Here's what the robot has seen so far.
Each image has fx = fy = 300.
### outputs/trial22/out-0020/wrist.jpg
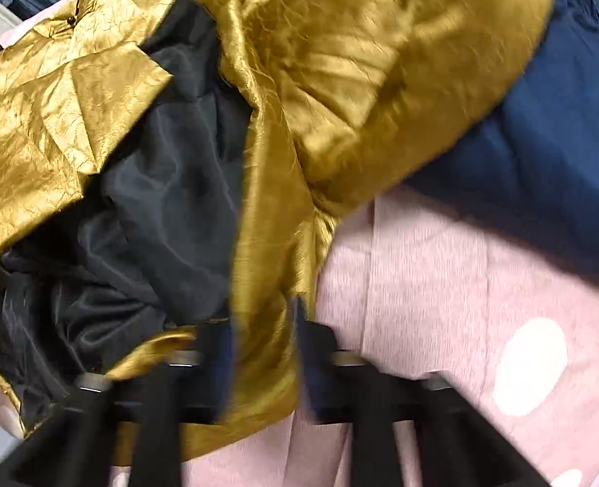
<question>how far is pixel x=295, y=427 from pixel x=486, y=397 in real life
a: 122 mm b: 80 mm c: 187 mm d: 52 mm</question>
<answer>a</answer>
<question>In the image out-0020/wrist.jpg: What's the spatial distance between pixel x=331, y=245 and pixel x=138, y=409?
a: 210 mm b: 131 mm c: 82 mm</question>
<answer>b</answer>
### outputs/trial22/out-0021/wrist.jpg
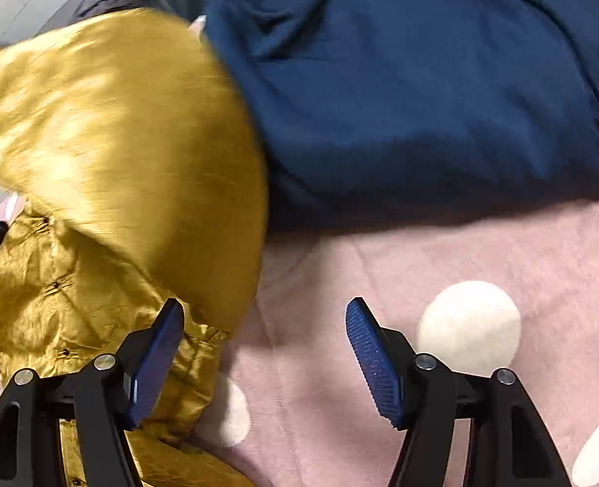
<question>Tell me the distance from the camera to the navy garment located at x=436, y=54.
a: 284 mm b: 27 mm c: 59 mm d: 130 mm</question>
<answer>d</answer>
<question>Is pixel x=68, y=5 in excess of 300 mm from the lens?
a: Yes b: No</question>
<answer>a</answer>
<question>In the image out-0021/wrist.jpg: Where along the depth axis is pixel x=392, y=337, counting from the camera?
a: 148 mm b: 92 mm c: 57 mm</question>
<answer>b</answer>
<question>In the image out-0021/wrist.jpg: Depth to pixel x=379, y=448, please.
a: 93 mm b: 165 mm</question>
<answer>b</answer>
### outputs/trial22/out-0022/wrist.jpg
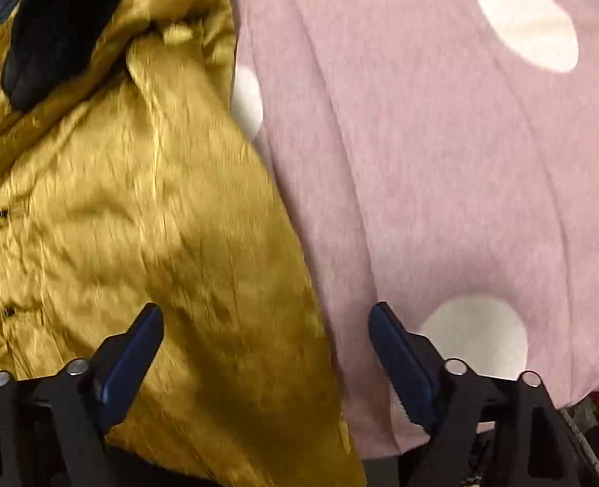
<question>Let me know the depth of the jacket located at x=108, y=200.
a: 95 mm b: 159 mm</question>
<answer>b</answer>
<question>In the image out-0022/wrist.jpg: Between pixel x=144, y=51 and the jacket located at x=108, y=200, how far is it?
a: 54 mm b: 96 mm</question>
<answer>b</answer>
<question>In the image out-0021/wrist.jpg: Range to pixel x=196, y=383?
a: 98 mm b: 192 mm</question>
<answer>b</answer>
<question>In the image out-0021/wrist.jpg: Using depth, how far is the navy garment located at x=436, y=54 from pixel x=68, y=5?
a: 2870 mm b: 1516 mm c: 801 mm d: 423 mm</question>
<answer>b</answer>
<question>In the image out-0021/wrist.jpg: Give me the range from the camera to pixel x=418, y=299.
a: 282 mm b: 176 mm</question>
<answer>b</answer>
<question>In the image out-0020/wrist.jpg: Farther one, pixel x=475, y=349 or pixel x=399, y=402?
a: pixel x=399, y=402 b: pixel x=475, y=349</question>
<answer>b</answer>
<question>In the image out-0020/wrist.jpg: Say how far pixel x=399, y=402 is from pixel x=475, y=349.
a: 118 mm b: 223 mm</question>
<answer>a</answer>
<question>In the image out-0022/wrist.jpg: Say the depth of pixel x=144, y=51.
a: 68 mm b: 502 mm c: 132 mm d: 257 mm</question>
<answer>c</answer>
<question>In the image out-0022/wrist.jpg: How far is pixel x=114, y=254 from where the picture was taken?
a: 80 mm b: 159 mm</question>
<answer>b</answer>
